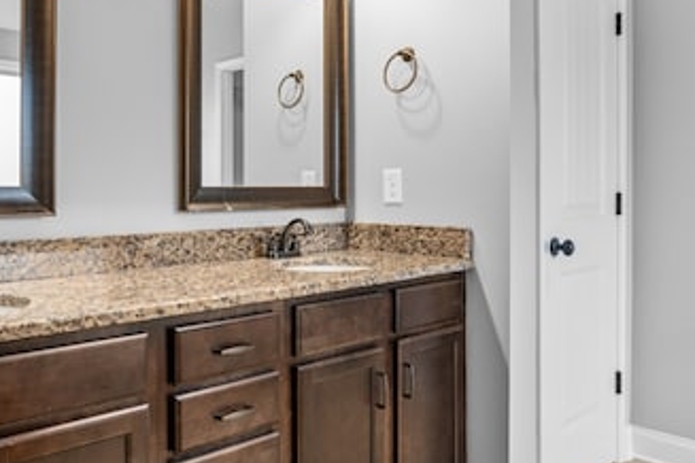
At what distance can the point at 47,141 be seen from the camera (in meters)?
1.80

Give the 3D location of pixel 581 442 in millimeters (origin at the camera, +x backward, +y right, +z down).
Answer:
(-2836, 870, 812)

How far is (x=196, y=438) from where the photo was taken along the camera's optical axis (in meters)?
1.56

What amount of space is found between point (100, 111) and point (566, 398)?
6.51ft

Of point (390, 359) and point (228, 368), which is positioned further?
point (390, 359)

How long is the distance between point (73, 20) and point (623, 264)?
2407 millimetres

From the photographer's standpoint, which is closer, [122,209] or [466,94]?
[122,209]

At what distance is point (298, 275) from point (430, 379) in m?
0.61

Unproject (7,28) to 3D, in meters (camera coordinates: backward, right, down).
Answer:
(-1.73, -0.93, -0.56)

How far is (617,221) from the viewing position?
10.0 feet

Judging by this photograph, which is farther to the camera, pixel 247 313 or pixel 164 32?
pixel 164 32

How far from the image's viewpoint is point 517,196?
240 centimetres

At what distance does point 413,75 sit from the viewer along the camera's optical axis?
259 centimetres

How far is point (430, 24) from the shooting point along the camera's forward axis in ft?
8.32

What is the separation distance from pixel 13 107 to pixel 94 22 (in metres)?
0.38

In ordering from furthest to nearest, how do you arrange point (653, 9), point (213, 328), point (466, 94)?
1. point (653, 9)
2. point (466, 94)
3. point (213, 328)

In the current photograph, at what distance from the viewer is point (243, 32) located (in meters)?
2.38

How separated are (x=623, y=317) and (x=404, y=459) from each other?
1.38 metres

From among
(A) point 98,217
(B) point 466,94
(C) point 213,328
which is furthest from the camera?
(B) point 466,94

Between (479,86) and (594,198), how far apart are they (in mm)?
776

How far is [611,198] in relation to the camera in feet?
9.86

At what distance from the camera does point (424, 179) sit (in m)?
2.58

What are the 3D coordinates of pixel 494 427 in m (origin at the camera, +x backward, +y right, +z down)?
(-2.43, 0.47, 0.66)
